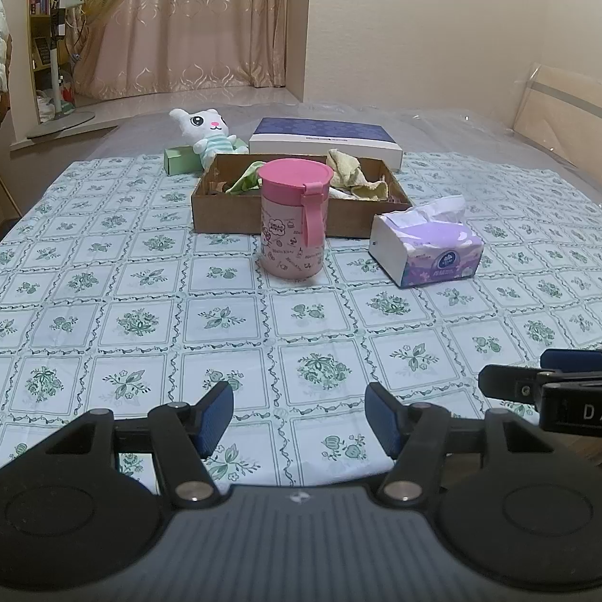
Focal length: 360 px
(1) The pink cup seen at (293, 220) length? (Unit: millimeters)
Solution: 159 mm
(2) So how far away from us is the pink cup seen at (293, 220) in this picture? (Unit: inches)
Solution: 16.3 in
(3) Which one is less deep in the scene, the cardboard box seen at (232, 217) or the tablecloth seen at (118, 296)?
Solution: the tablecloth
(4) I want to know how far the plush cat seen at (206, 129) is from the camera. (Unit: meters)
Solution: 0.677 m
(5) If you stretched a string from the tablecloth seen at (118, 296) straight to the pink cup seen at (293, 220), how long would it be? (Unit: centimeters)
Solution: 24.1 cm
